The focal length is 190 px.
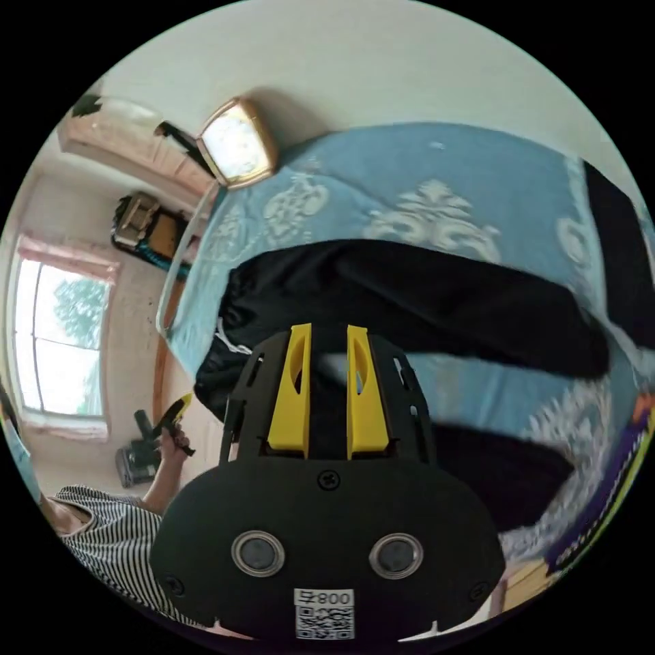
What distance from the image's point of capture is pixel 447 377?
0.756ft

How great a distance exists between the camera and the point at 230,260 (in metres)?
0.554

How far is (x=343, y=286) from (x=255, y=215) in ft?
1.498

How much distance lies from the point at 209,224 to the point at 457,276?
1.022 meters

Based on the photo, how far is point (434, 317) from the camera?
9.68 inches

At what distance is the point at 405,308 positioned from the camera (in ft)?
0.880

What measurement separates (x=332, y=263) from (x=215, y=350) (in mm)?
387

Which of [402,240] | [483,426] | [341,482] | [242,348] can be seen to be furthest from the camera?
[242,348]

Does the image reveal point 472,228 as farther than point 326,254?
No

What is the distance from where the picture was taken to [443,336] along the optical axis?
239 millimetres

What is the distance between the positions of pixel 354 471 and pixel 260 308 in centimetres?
41.1

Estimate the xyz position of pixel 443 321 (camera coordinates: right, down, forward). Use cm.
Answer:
(15.7, -1.9, 24.0)

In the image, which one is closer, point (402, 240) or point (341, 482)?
point (341, 482)

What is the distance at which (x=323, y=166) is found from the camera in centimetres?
41.2

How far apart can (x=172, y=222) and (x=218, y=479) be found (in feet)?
8.312

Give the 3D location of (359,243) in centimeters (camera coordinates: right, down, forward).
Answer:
(5.2, -16.2, 32.0)

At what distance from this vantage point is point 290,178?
18.71 inches

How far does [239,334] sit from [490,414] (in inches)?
19.78

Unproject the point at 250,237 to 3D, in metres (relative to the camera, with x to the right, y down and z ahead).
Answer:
(-0.244, -0.299, 0.517)

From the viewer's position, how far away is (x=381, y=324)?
0.943ft

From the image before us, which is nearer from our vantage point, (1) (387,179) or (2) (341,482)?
(2) (341,482)

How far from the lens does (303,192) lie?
0.433 m

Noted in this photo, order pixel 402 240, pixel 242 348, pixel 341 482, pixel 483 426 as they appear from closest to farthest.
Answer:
pixel 341 482 → pixel 483 426 → pixel 402 240 → pixel 242 348
